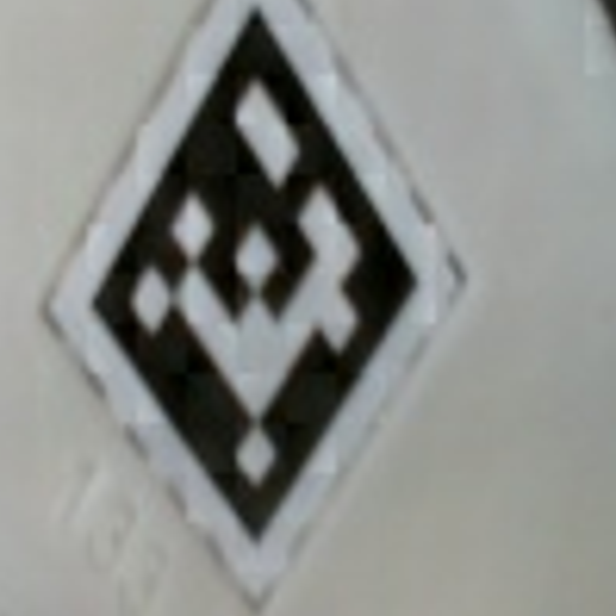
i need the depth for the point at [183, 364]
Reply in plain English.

Looks like 8.5 cm.

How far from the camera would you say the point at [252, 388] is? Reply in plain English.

Depth: 8.6 cm.

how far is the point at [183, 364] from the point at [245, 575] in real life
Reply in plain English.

My estimate is 1.4 cm.

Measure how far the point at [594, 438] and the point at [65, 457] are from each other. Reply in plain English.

About 4.8 cm, straight-line.

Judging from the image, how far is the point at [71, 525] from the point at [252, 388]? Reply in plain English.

Roughly 1.8 cm.

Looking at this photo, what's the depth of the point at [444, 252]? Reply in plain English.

It's 8.6 cm away.

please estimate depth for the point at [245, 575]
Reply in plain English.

About 9.1 cm from the camera.

